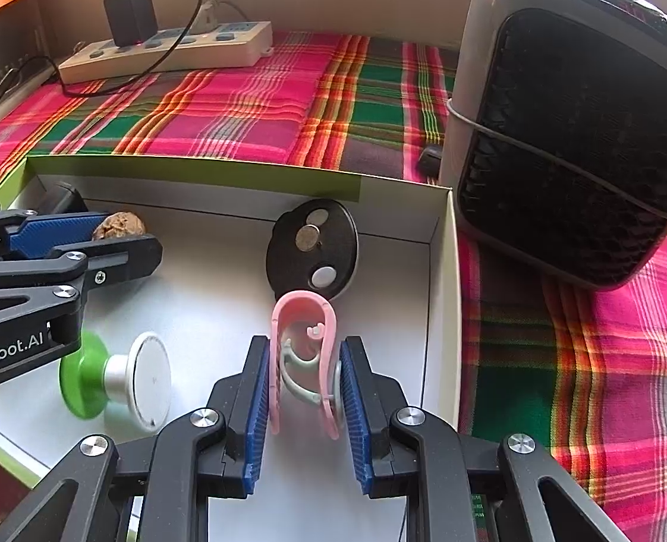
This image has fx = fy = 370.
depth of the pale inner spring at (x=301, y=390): 11 centimetres
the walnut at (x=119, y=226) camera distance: 14 centimetres
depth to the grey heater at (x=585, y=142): 10 centimetres
